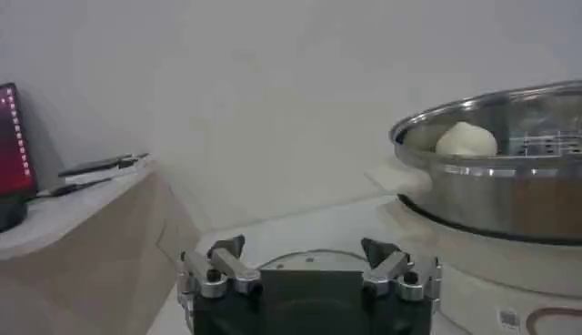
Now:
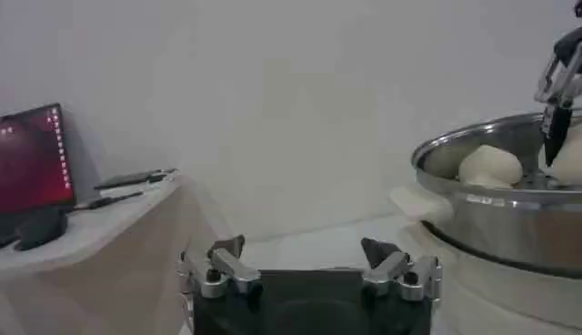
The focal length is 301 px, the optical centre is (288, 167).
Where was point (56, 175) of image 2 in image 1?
[15, 161]
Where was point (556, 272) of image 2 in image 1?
[529, 239]
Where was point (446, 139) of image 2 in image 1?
[424, 117]
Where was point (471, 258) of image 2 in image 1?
[448, 231]
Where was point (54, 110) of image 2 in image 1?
[8, 90]
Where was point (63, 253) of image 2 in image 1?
[19, 242]
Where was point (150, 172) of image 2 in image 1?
[120, 157]
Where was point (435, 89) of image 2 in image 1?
[412, 69]
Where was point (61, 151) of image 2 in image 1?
[19, 135]
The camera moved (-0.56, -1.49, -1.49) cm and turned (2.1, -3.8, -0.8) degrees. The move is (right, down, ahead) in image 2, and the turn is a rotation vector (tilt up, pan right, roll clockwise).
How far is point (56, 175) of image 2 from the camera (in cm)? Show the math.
Same point in image 1: (15, 161)
Lens distortion: small
Without the rotation = (15, 161) rotated by (-2.1, 3.8, 0.8) degrees = (49, 169)
Parallax in x = 49 − 56 = -7 px, too small to triangulate
Estimated depth ≈ 71.9 cm
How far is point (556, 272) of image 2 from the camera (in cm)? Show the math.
Same point in image 1: (529, 239)
Lens distortion: small
Without the rotation = (529, 239) rotated by (-2.1, 3.8, 0.8) degrees = (565, 259)
Parallax in y = 259 − 272 = -13 px
Pixels from centre = 259 − 167 = 92 px
Depth = (focal length × move down − pixels from centre × move ahead) / parallax = (301 × (-1.49) − 92 × (-1.49)) / (-13) = (-448.49 − (-137.08)) / (-13) = -311.41 / (-13) = 24.0 cm
